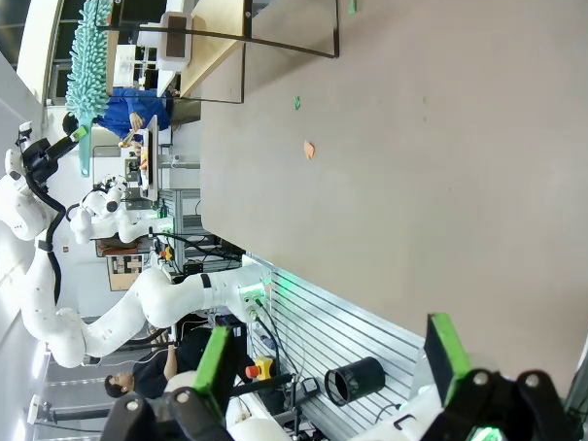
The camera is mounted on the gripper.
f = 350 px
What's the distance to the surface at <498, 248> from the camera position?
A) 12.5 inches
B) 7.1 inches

A) 12.5 inches

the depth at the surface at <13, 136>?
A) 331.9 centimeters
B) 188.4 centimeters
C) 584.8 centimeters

A) 331.9 centimeters

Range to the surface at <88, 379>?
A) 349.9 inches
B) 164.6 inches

B) 164.6 inches

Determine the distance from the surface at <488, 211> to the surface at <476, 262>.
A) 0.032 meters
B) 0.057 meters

B) 0.057 meters

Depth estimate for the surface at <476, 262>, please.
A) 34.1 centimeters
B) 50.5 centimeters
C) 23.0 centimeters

A) 34.1 centimeters

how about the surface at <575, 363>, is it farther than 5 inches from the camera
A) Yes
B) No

A) Yes

